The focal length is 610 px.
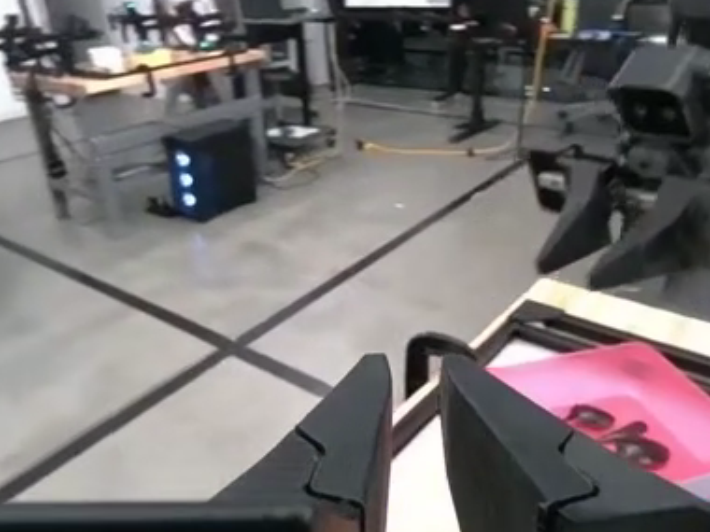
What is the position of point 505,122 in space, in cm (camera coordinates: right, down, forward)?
(119.9, -114.6, 483.6)

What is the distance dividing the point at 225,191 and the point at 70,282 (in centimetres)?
97.2

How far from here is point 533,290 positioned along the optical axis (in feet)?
3.050

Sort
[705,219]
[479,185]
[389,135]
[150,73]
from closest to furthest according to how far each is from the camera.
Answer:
[705,219], [150,73], [479,185], [389,135]

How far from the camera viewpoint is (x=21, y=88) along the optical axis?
10.246ft

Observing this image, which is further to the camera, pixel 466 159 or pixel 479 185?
pixel 466 159

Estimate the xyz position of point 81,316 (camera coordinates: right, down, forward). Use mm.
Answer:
(-1158, 214, 2553)

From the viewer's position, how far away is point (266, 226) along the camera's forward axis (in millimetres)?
3297

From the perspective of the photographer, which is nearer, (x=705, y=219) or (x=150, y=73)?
(x=705, y=219)

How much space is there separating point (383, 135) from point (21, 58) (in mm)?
2534

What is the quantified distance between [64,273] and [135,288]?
0.448m

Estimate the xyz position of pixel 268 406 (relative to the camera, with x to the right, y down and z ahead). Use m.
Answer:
(-0.285, 0.460, 1.981)

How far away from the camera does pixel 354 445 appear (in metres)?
0.070

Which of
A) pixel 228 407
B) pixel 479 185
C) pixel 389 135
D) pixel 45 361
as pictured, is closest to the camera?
pixel 228 407

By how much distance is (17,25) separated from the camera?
3.125 metres

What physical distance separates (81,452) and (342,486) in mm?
2024

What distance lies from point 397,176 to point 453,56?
1.808m

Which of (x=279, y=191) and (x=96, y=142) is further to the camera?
(x=279, y=191)

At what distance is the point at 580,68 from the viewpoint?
14.483 feet

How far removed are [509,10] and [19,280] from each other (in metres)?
3.268

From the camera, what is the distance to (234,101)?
3.542 meters

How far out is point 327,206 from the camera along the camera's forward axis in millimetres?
3534

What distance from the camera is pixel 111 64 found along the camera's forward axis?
3.078m
